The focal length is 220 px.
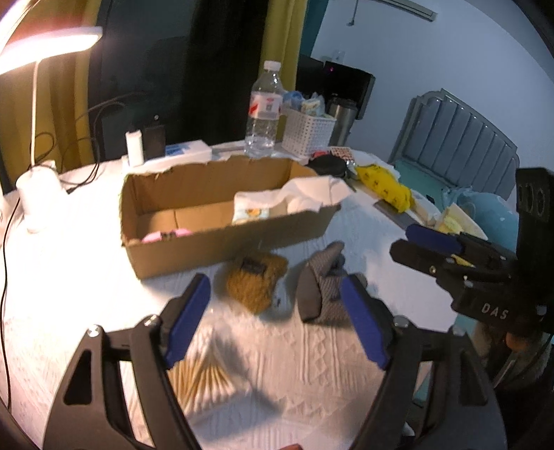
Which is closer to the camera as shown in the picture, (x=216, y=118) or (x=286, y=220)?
(x=286, y=220)

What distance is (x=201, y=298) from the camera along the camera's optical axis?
100 millimetres

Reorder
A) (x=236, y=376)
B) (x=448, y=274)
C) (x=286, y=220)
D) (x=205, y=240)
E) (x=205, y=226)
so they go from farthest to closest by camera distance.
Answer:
(x=205, y=226)
(x=286, y=220)
(x=205, y=240)
(x=236, y=376)
(x=448, y=274)

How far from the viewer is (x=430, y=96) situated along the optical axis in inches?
53.82

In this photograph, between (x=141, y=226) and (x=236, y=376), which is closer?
(x=236, y=376)

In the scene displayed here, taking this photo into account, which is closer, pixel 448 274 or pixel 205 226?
pixel 448 274

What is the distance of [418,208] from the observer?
43.5 centimetres

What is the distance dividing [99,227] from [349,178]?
0.51 meters

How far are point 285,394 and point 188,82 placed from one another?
102.9 cm

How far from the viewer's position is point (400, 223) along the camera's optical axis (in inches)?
15.03

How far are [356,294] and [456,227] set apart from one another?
0.41 m

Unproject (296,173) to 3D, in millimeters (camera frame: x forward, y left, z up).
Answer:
(351, -32, 85)

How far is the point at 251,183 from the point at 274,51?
836 mm

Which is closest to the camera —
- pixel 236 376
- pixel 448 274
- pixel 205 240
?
pixel 448 274

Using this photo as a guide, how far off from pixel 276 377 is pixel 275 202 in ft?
0.69

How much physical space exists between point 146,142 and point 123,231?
0.24m

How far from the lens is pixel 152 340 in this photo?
6.1 cm

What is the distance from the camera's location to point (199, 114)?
0.87m

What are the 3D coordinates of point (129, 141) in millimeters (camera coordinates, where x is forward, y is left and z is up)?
(292, 256, 144)

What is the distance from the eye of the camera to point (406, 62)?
4.315ft

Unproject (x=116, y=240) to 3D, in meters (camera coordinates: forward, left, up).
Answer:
(0.226, 0.210, -0.022)

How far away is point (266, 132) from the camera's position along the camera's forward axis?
1.363 feet

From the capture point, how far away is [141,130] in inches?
12.26
